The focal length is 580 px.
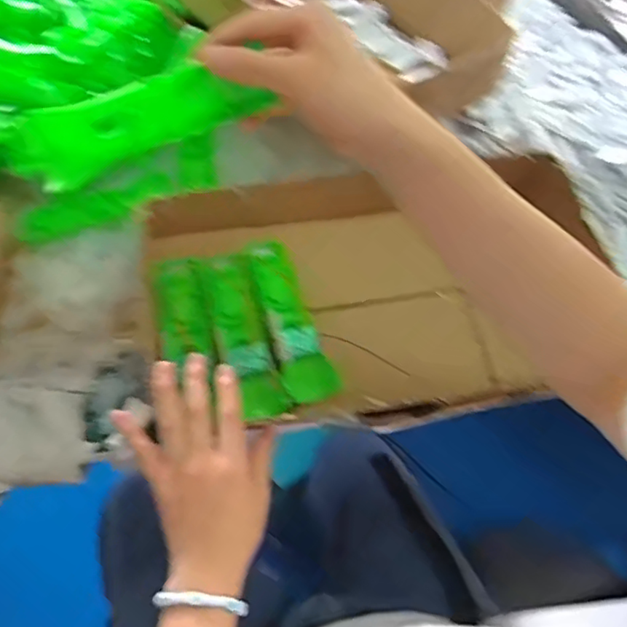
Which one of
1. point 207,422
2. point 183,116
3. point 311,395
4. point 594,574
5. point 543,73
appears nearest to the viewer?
point 183,116

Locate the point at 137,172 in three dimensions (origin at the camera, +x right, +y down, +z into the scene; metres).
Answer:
(-0.188, -0.151, 0.598)

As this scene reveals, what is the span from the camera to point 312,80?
13.33 inches

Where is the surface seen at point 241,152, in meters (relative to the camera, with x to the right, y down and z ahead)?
(-0.078, -0.173, 0.606)

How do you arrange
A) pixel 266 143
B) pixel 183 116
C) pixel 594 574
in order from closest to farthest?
pixel 183 116 < pixel 266 143 < pixel 594 574

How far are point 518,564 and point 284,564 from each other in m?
0.474

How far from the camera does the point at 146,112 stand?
14.16 inches

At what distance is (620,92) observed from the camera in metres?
0.769

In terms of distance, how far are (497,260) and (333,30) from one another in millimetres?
185

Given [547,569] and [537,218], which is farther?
[547,569]

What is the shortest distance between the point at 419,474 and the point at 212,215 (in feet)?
2.992

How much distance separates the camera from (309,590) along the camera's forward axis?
1.199 m

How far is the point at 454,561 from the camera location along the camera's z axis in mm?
677

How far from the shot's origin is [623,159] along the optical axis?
0.658m

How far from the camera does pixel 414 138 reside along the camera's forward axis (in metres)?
0.354

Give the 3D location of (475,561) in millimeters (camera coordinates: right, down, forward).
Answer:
(330, 508, 1261)

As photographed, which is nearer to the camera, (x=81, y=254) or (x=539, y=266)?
(x=539, y=266)

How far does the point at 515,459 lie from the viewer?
122.0 centimetres

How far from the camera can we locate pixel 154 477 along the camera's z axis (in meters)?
0.460

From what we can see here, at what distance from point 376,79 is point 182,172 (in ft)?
1.021

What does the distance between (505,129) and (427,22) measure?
0.494ft

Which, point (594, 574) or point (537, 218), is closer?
point (537, 218)

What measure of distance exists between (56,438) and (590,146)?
63.2 centimetres
